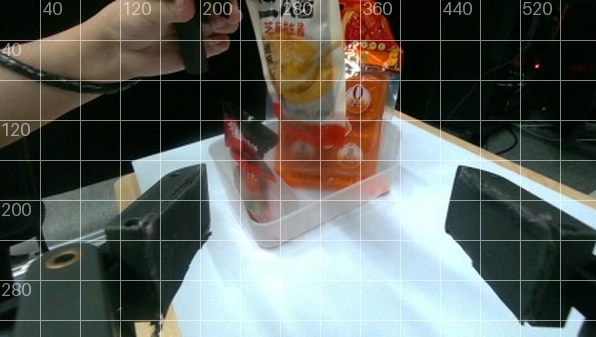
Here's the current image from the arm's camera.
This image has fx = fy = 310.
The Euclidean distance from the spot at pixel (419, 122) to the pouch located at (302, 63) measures 483 mm.
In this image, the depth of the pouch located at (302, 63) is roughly 226 mm.
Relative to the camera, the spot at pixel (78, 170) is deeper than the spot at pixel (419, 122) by 717 mm.
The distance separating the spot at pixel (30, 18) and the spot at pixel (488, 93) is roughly 1845 mm.
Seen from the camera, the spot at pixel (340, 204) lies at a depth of 391 mm.
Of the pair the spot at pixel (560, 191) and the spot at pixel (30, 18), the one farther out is the spot at pixel (30, 18).
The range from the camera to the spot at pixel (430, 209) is 409 mm.
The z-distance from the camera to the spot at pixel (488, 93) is 1467 mm.
